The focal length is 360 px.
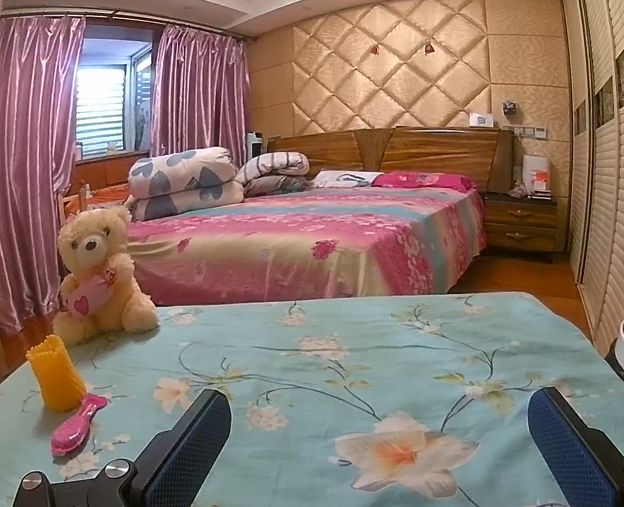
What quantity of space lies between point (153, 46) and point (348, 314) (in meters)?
3.024

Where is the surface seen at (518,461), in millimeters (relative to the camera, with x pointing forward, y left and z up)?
(201, -142, -147)

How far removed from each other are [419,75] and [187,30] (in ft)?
6.324

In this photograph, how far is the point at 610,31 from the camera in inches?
29.41

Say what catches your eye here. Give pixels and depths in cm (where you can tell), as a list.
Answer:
- bed (310, 238): 97.5 cm
- teddy bear (96, 276): 53.5 cm
- yellow cup (56, 373)
- floral blue tablecloth (375, 355): 40.1 cm
- pink hairbrush (78, 426): 30.3 cm

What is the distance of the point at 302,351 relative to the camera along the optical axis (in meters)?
0.440

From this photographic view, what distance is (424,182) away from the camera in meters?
2.197

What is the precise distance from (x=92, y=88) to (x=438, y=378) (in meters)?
3.393

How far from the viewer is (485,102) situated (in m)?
2.329

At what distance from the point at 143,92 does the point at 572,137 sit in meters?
3.457

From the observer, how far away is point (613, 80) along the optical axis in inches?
32.14

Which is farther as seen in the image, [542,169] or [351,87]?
[351,87]

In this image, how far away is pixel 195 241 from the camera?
47.58 inches

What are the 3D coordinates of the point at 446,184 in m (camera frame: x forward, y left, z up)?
(2.131, -0.807, 0.434)

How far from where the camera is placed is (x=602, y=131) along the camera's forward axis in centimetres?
117.4

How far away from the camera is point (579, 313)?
1.352 m

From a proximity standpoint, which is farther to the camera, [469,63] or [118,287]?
[469,63]

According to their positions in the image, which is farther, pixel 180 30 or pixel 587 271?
pixel 180 30
